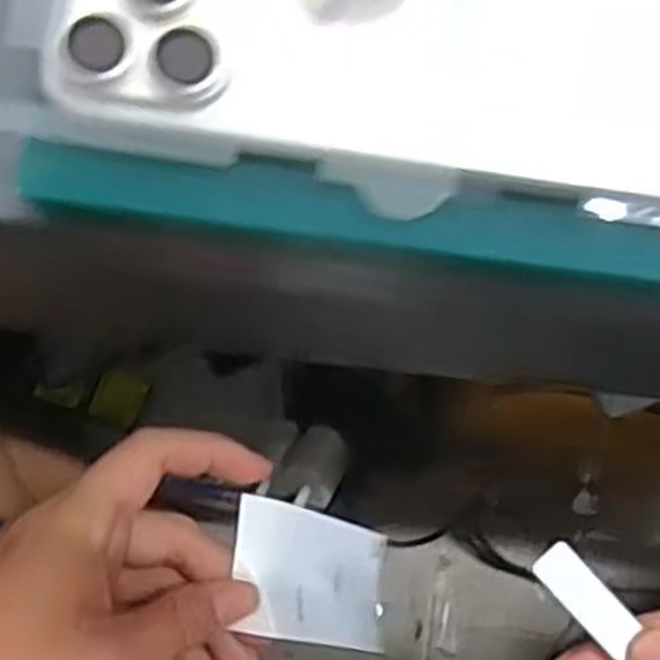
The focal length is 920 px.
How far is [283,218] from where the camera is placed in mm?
200

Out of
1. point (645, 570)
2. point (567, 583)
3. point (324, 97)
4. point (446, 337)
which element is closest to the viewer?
point (324, 97)

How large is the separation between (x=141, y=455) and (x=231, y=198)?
6.53 inches

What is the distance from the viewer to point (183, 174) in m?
0.202

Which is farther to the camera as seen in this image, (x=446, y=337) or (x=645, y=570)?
(x=645, y=570)

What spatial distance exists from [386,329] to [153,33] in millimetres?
497

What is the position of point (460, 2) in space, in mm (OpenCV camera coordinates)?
(29, -72, 204)

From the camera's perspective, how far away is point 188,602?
0.349 meters

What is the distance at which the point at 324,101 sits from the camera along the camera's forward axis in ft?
0.650

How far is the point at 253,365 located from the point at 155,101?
51.0 centimetres

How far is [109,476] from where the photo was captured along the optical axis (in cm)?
33.0

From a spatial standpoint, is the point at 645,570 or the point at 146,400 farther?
the point at 645,570

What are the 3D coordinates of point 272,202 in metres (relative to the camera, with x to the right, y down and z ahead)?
(-0.012, -0.027, 0.200)

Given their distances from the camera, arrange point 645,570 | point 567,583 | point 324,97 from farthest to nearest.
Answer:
point 645,570, point 567,583, point 324,97

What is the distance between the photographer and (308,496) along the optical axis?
66.4cm

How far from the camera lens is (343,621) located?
40.0 centimetres

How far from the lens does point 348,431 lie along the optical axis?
0.690 m

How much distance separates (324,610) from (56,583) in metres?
0.128

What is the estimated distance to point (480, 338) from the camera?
0.677m

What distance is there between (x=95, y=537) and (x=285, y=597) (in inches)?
3.57

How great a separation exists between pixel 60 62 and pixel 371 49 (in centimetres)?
6.7

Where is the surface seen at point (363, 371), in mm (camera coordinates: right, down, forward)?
(26, 32, 693)
